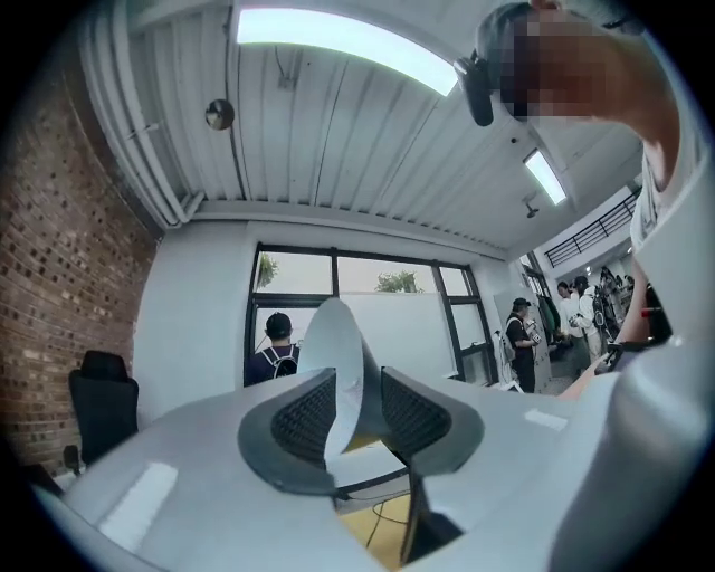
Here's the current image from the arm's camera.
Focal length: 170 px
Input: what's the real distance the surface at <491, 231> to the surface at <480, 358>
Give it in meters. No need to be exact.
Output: 2.2 m
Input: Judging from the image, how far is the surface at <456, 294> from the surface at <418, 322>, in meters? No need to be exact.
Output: 1.1 m
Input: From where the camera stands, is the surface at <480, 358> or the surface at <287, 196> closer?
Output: the surface at <287, 196>
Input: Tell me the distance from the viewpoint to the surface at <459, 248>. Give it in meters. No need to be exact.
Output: 2.5 m
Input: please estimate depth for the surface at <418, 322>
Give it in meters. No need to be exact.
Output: 2.2 m
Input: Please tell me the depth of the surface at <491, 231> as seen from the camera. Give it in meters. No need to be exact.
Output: 2.5 m
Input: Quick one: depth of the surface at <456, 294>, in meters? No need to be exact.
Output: 2.7 m
